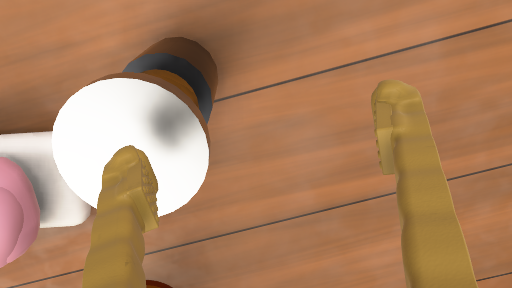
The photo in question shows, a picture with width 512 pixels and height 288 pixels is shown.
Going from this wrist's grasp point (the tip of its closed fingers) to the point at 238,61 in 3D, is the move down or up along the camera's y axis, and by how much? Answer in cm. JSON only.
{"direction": "up", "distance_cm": 6.9}

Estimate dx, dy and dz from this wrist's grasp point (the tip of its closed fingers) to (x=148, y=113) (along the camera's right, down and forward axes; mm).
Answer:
(-52, -12, 14)

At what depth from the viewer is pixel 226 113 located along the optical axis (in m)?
0.358

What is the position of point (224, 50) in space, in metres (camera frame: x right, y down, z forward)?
(-0.027, -0.079, 0.336)

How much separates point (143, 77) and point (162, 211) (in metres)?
0.071

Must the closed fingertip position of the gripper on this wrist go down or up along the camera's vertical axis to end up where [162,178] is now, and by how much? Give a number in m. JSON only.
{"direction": "down", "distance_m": 0.020}

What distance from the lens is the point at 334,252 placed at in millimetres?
424

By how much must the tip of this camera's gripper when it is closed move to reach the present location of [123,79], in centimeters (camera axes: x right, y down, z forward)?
(-6.2, -2.7, 0.7)

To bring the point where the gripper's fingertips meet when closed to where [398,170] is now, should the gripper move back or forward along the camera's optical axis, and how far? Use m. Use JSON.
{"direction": "back", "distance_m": 0.062}

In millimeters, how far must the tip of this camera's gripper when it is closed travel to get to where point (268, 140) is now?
197

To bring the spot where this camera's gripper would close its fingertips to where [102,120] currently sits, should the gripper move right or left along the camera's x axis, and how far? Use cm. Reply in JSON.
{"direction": "left", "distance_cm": 7.4}

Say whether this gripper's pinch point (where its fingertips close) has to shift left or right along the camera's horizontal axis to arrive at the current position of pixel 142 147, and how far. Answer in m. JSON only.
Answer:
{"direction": "left", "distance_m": 0.057}

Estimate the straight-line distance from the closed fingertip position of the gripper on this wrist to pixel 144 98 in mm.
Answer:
58

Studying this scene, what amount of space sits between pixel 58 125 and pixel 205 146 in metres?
0.070

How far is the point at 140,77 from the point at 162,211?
71mm

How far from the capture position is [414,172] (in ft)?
0.346

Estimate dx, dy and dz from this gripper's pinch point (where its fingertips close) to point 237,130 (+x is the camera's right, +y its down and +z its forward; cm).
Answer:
(-1.9, -1.0, 19.2)

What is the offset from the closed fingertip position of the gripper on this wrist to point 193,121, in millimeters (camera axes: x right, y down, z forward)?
(-32, -9, 16)

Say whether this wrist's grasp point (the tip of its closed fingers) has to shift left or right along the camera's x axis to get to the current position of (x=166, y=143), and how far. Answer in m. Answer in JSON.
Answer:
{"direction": "left", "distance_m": 0.045}

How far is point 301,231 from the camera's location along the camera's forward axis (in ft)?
1.351
